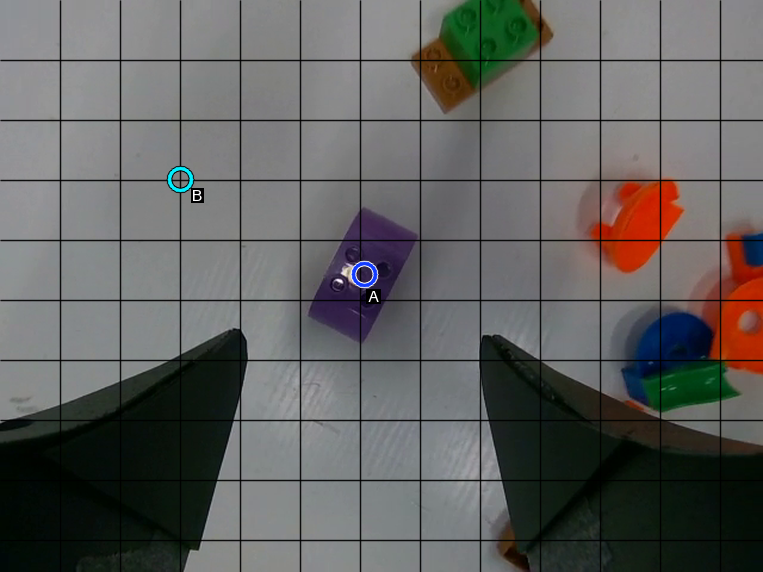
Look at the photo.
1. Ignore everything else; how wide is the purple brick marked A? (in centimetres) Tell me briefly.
It's about 3.1cm across.
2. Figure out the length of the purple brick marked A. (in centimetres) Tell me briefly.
Roughly 6.1cm at its longest.
